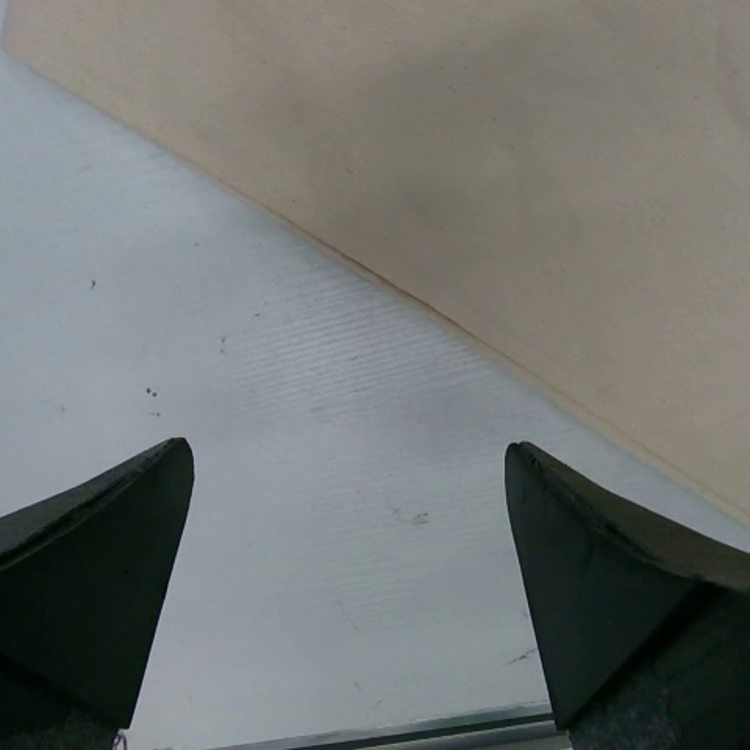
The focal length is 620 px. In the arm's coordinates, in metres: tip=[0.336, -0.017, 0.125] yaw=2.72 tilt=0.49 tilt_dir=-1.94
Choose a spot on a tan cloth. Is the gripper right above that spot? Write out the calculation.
Tan cloth: pixel (621, 188)
Where the gripper would land: (369, 323)
Offset right in the picture ≈ 0.091 m
Offset up in the picture ≈ 0.053 m
Picture right, in the arm's axes = (cos(yaw), sin(yaw)) = (cos(2.72), sin(2.72)) = (-0.912, 0.409)
Picture up, in the arm's axes = (-sin(yaw), cos(yaw)) = (-0.409, -0.912)
Move = offset right × picture right + offset up × picture up = 0.091 × (-0.912, 0.409) + 0.053 × (-0.409, -0.912) = (-0.105, -0.011) m
Goal = tip + move = (0.336, -0.017) + (-0.105, -0.011) = (0.231, -0.028) m
Length of the move = √((-0.105)² + (-0.011)²) = 0.106 m
Lined up (within 0.02 m)? 0.106 ≥ 0.02, so no
